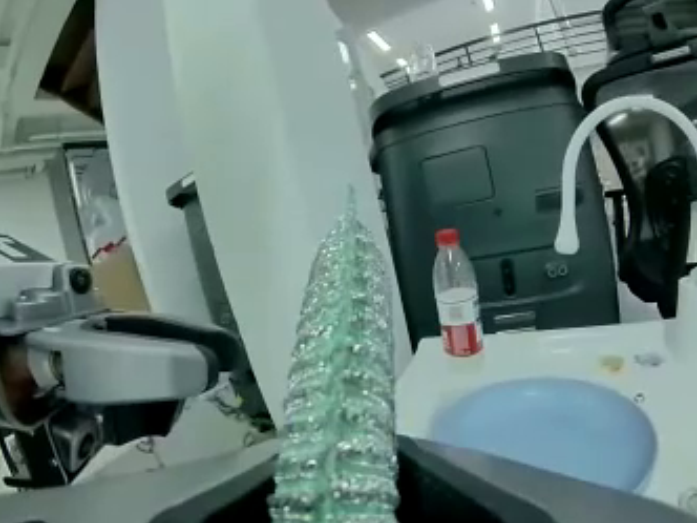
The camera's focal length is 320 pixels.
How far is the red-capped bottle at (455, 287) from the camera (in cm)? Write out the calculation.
Real span ≈ 19.5 cm
Endpoints: (449, 229), (463, 356)
Span in pixels = √((463 − 449)² + (356 − 229)²) = 128 px
Depth = focal length × real span / span in pixels = 320 × 19.5 / 128 = 48.8 cm
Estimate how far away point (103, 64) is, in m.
0.96
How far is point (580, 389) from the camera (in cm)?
35.8
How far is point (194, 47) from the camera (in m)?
0.42
